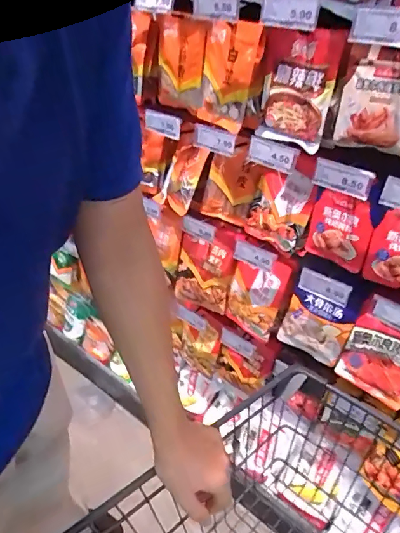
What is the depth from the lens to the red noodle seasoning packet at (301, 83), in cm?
76.6
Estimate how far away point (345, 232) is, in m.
0.760
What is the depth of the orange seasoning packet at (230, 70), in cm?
82.4
